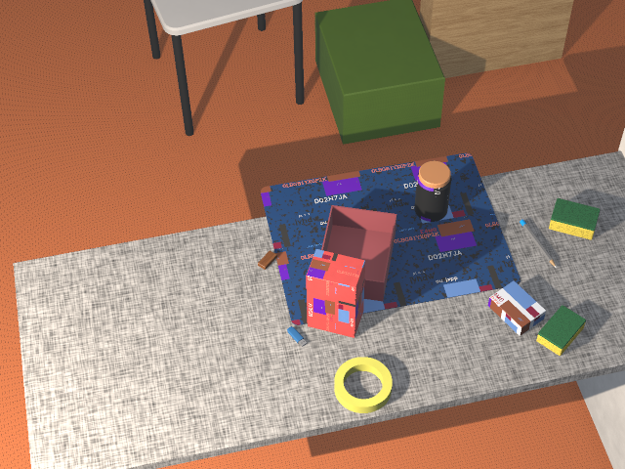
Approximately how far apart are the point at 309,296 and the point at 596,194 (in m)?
0.713

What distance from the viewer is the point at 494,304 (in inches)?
92.50

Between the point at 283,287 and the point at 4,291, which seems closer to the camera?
the point at 283,287

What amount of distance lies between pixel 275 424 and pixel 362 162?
162.4 centimetres

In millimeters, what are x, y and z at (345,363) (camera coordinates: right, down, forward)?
(63, 249, 2269)

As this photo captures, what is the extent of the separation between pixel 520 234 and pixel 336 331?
462 mm

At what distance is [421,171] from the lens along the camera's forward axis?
2431 mm

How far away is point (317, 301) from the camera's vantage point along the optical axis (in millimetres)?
2268

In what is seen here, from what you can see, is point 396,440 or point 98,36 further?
point 98,36

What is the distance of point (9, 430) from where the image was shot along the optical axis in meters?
3.150

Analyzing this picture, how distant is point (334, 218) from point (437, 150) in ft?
4.353

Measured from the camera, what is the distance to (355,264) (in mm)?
2228

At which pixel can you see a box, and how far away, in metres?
(335,292), 2.228 metres

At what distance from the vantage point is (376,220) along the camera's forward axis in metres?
2.463

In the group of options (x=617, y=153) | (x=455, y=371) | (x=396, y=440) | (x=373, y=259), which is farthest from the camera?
(x=396, y=440)

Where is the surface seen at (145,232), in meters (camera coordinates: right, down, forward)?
(-0.502, -0.007, 3.557)

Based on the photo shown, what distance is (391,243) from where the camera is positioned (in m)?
2.392

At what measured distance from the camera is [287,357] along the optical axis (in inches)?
90.89
